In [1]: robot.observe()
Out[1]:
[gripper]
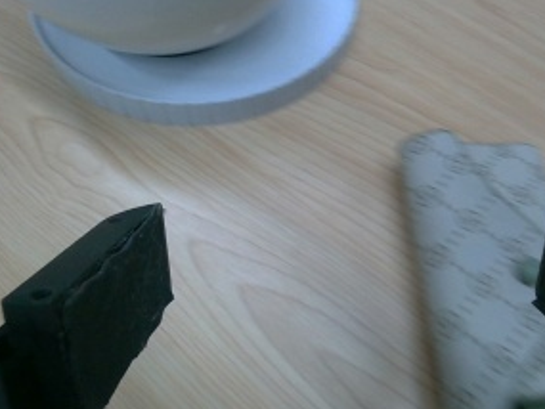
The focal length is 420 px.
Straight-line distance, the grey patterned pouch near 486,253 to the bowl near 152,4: 6 inches.
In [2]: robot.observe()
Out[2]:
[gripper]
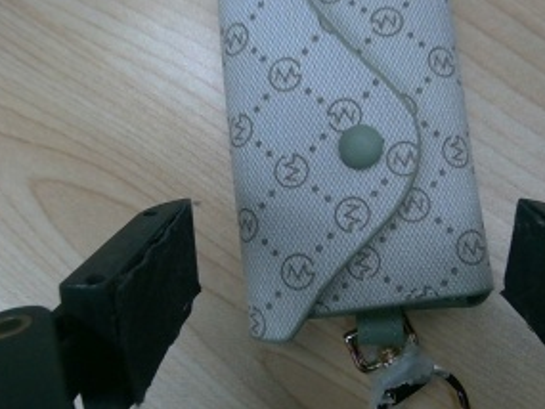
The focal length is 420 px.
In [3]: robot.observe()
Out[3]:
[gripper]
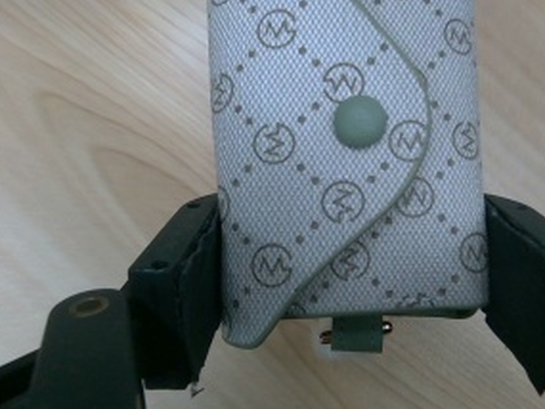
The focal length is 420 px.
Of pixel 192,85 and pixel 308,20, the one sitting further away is pixel 192,85.
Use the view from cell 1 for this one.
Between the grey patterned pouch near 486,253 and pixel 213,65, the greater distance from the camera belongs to pixel 213,65.
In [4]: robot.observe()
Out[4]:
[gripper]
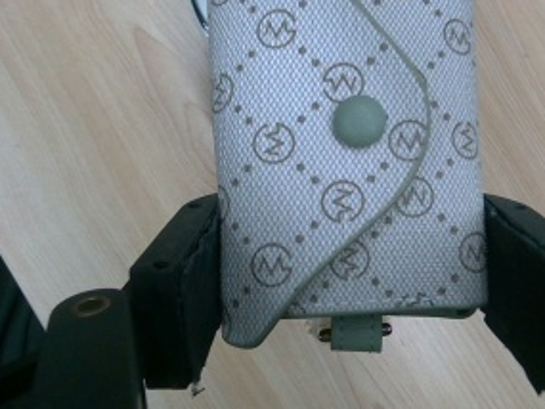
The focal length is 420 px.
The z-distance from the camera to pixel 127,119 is 10 inches.
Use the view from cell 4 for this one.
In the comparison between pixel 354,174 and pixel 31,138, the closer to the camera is pixel 354,174.
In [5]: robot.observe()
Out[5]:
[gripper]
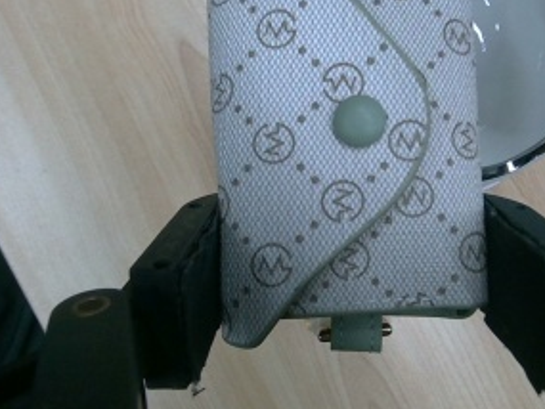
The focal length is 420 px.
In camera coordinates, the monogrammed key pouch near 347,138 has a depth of 3 inches.
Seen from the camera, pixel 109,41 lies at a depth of 9 inches.
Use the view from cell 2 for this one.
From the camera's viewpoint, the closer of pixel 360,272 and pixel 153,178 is pixel 360,272.
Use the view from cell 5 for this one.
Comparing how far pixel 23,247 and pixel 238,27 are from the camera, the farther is pixel 23,247.
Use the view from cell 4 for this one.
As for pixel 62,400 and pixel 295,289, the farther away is pixel 295,289.
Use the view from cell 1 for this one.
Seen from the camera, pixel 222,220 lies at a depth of 7 inches.
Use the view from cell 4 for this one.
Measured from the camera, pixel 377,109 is 3 inches away.
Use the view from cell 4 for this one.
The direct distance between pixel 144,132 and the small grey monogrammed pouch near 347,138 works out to 8 inches.
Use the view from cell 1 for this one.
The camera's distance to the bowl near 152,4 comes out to 6 inches.
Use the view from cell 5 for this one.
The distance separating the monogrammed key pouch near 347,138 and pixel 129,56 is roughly 7 inches.
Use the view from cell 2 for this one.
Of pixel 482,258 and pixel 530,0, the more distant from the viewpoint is pixel 530,0.
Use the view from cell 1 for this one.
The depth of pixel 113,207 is 7 inches.
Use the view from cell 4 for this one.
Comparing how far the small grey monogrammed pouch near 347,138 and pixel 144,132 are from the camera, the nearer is the small grey monogrammed pouch near 347,138.
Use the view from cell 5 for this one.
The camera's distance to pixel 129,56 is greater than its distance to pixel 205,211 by 5 inches.
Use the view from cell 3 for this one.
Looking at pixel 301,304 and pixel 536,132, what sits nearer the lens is pixel 301,304.
